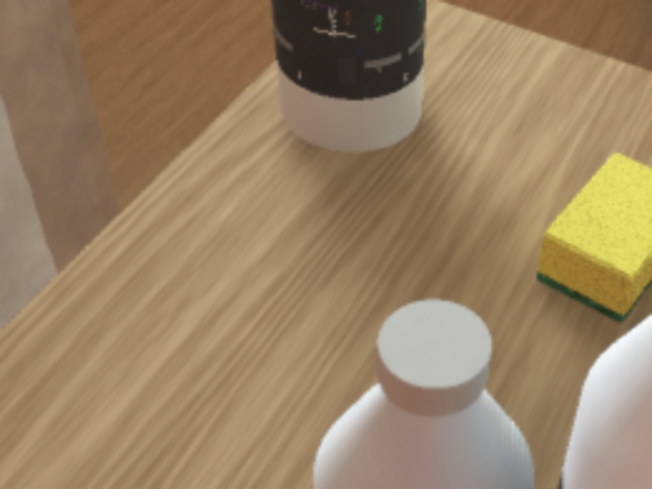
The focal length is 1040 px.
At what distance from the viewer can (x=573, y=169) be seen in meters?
0.638

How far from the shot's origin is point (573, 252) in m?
0.540

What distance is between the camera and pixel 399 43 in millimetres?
604

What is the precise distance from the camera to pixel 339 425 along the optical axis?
1.058 feet

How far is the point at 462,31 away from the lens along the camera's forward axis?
2.427 feet

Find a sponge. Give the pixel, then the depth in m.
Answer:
(615, 236), 0.543 m

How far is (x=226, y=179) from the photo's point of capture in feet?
2.087

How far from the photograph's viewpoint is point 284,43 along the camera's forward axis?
0.621 metres

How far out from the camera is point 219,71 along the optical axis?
205.5 cm
